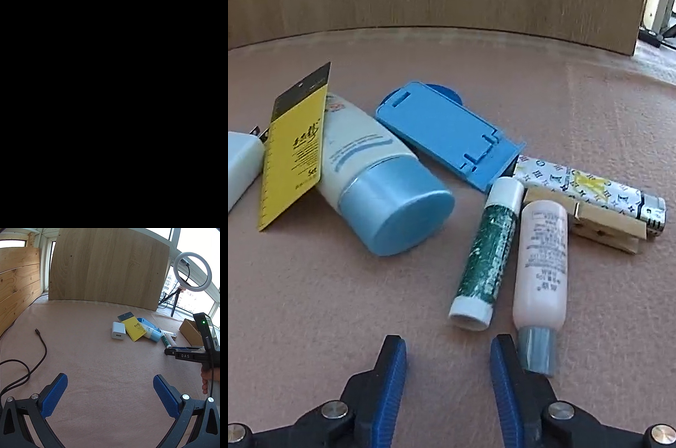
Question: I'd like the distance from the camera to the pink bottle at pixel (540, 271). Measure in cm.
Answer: The z-distance from the camera to the pink bottle at pixel (540, 271) is 12.4 centimeters.

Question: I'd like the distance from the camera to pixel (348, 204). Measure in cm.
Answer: The z-distance from the camera to pixel (348, 204) is 13.7 centimeters.

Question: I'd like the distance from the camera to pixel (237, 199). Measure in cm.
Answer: The z-distance from the camera to pixel (237, 199) is 17.3 centimeters.

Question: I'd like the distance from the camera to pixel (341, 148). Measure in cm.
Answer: The z-distance from the camera to pixel (341, 148) is 15.1 centimeters.

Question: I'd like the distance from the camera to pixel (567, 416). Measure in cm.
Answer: The z-distance from the camera to pixel (567, 416) is 7.1 centimeters.

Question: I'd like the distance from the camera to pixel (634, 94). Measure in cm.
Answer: The z-distance from the camera to pixel (634, 94) is 23.1 centimeters.

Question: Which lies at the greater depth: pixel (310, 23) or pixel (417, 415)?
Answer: Of pixel (310, 23) and pixel (417, 415), the one farther from the camera is pixel (310, 23).

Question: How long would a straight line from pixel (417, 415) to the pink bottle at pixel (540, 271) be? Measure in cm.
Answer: distance from pixel (417, 415) to the pink bottle at pixel (540, 271) is roughly 6.9 centimeters

